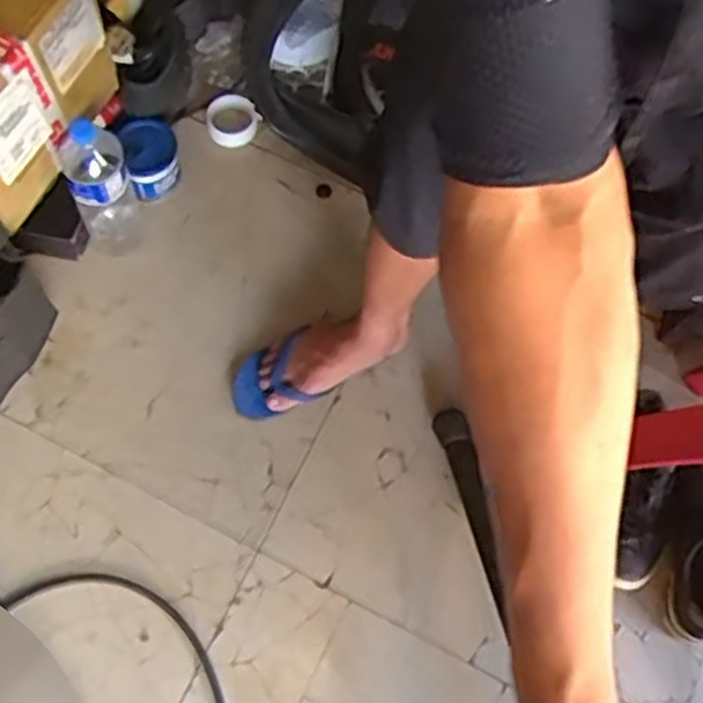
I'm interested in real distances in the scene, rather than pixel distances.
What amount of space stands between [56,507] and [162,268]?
0.409 metres

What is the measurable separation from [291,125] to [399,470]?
562 mm

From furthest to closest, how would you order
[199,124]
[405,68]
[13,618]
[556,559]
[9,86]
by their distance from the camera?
1. [199,124]
2. [13,618]
3. [9,86]
4. [405,68]
5. [556,559]

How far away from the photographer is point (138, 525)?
3.851 feet

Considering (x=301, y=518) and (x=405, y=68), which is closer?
(x=405, y=68)

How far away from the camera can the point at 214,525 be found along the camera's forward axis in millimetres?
1187

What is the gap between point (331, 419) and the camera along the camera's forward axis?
1.240 m

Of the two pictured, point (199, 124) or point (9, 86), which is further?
point (199, 124)

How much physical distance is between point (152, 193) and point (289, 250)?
245 mm

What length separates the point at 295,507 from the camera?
1197mm

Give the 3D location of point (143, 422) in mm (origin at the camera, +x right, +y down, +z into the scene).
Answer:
(-318, 109, 1231)

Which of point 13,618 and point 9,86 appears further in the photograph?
point 13,618

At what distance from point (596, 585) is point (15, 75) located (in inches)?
34.17

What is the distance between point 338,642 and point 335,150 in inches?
28.77

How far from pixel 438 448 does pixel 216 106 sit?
2.259 feet

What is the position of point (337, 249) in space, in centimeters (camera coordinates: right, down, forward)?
(-2.5, -16.7, 134.2)

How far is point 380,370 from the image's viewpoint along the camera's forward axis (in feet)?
4.150

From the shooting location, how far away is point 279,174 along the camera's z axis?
4.551 ft

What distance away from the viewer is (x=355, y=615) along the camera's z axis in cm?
114.9

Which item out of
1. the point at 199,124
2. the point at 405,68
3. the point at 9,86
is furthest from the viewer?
the point at 199,124

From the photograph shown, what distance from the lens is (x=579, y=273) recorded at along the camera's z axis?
1.251 feet

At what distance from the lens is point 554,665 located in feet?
1.224

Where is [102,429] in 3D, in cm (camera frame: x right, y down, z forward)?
(-38.0, 11.9, 122.0)
